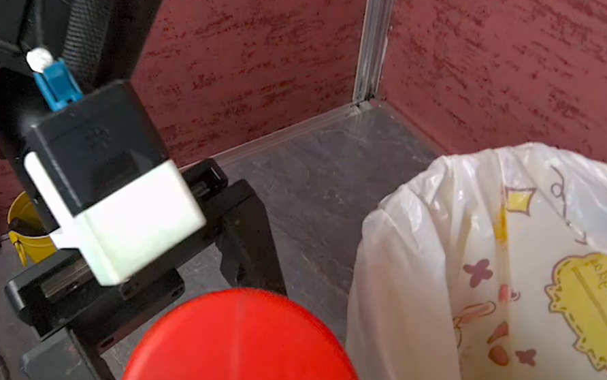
I need to know which of point (361, 116) and point (589, 13) is farther from the camera.

point (361, 116)

How far is point (237, 143) away from point (245, 43) (mm)? Digits only.

186

Which is further off, point (237, 143) or point (245, 43)?

point (237, 143)

How far off is point (233, 297) from whoever took this picture (mm)? Digits only.

116

